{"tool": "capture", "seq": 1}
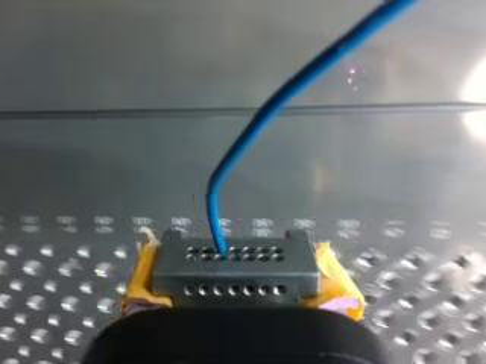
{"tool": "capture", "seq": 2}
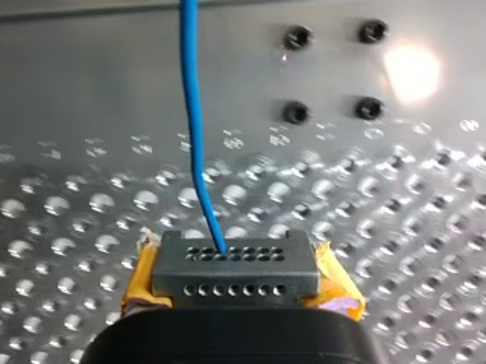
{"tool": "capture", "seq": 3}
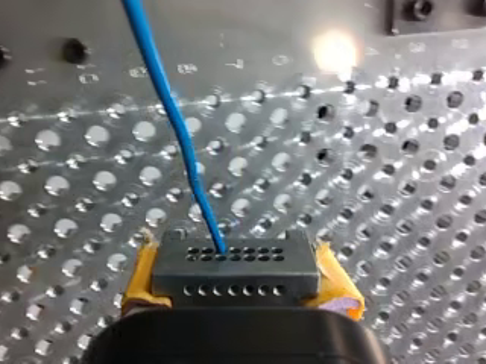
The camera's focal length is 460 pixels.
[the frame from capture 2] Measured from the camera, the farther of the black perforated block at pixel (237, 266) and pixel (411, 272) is pixel (411, 272).
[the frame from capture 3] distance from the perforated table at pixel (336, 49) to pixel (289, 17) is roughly 25 mm
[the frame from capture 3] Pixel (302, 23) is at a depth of 194 mm.
